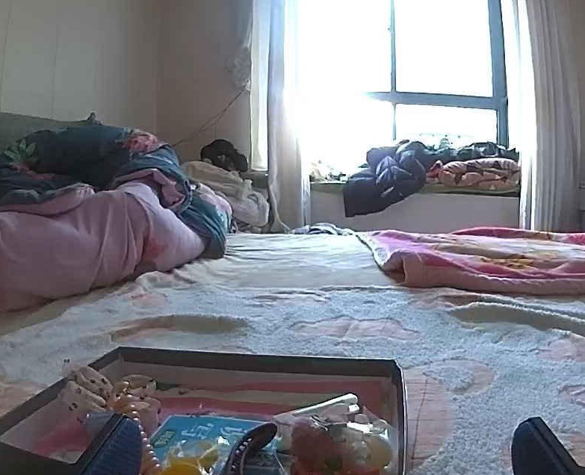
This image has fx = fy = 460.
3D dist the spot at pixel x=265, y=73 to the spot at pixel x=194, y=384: 2.69 m
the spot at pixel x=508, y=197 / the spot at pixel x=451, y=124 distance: 0.89 m
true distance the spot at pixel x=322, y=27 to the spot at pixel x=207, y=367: 3.52 m
